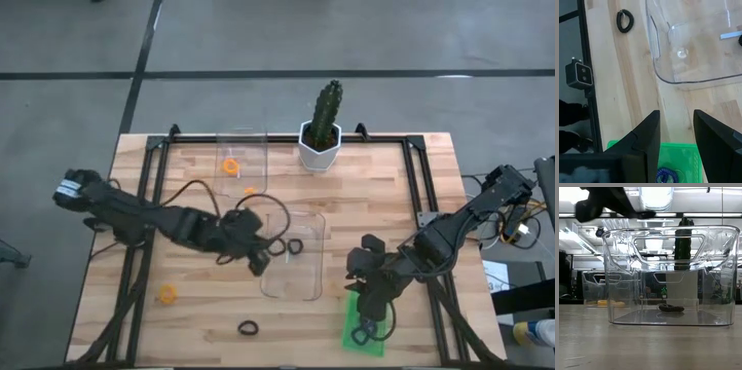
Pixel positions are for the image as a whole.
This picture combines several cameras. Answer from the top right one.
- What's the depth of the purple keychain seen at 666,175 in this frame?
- Around 28.1 centimetres.
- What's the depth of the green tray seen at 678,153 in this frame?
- Around 29.3 centimetres.
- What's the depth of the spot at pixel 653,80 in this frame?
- Around 33.8 centimetres.
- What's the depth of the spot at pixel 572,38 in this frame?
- Around 157.6 centimetres.
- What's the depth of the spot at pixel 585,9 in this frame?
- Around 43.0 centimetres.
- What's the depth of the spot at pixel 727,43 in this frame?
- Around 30.6 centimetres.
